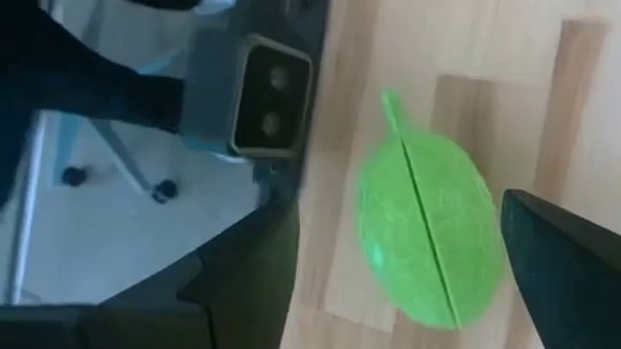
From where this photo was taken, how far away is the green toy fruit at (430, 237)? 142 mm.
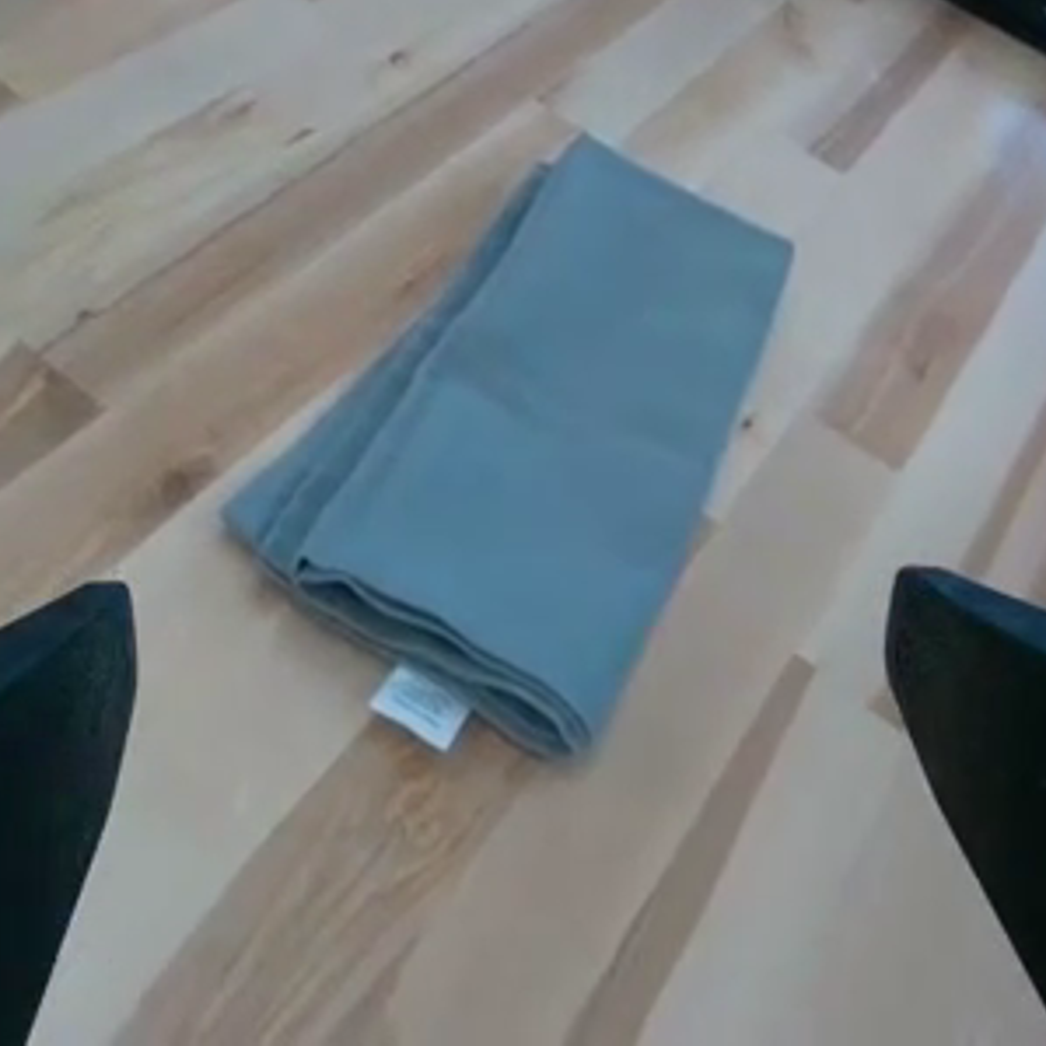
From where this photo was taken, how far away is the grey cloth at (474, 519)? 351 mm.
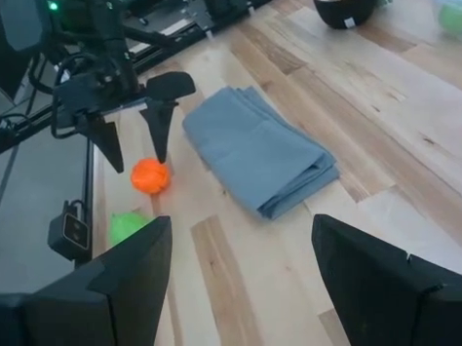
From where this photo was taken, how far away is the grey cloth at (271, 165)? 363 mm.
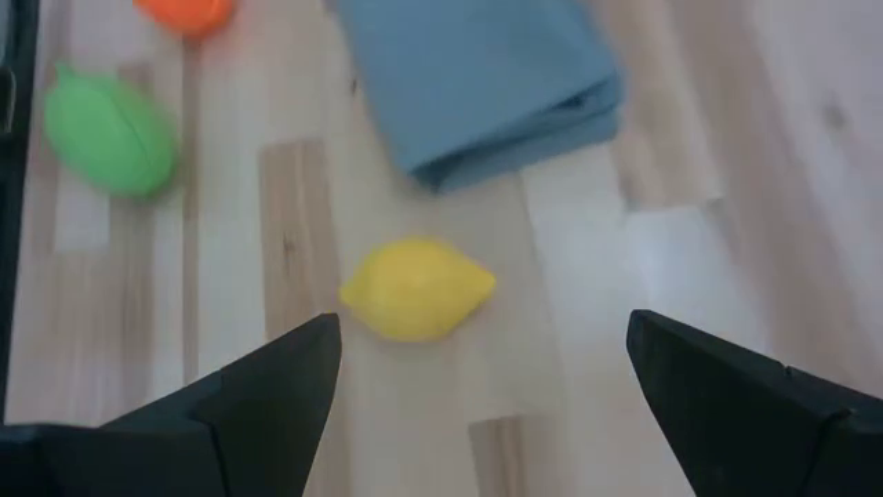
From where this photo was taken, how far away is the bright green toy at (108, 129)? 206 mm.
